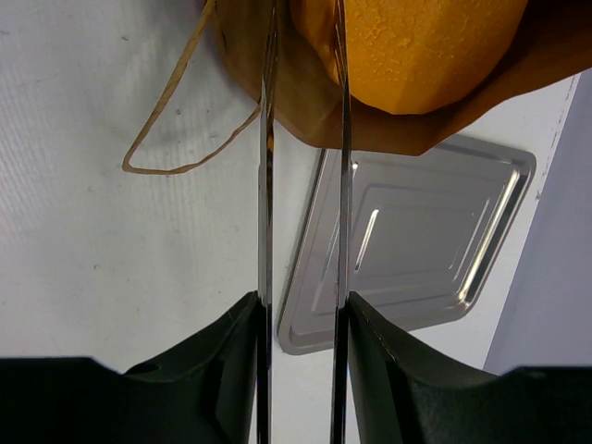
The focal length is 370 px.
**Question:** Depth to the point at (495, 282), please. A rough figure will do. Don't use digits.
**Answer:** Fifty-nine centimetres

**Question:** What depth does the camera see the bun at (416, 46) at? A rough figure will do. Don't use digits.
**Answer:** Twenty centimetres

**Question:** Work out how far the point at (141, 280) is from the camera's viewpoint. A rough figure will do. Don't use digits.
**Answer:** Twenty-eight centimetres

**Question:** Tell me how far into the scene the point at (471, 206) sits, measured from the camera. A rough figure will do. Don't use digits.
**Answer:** Forty-six centimetres

